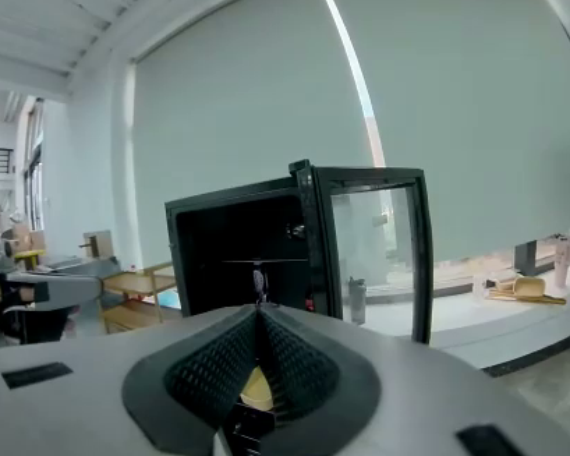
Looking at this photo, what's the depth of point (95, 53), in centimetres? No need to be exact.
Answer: It's 114 centimetres away.
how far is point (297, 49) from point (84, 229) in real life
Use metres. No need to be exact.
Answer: The distance is about 2.30 metres.
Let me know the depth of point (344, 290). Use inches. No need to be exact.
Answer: It's 13 inches away.
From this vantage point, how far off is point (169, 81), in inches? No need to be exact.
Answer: It's roughly 48 inches from the lens.
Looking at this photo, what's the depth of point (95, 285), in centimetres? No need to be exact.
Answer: The camera is 15 centimetres from point (95, 285).
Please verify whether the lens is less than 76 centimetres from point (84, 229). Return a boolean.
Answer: false
